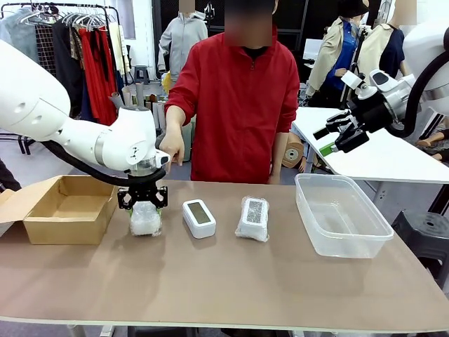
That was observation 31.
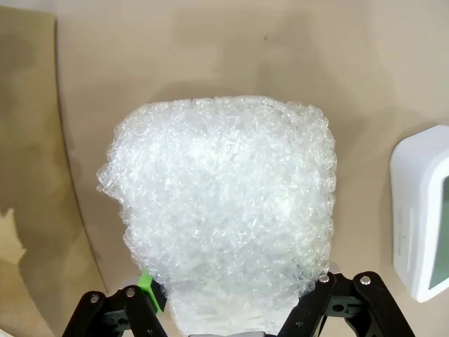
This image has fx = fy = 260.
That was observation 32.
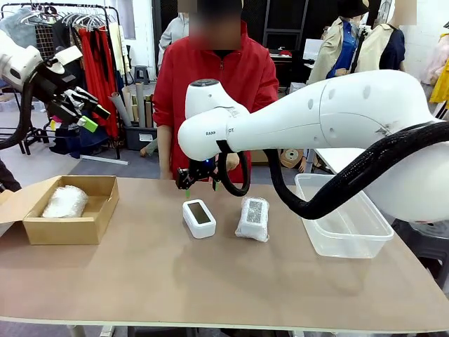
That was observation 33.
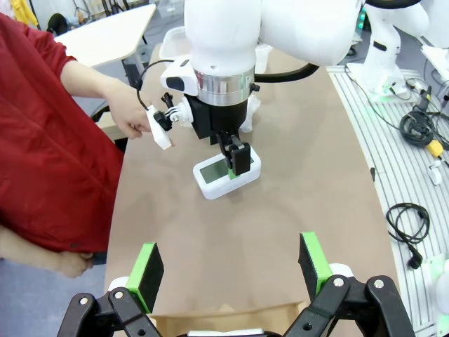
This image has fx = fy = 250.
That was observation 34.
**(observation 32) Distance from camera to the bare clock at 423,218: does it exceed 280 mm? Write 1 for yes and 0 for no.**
0

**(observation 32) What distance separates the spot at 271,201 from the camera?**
Around 92 mm

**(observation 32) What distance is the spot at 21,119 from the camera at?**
Around 110 mm

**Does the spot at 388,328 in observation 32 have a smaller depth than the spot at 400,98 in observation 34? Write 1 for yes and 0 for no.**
1

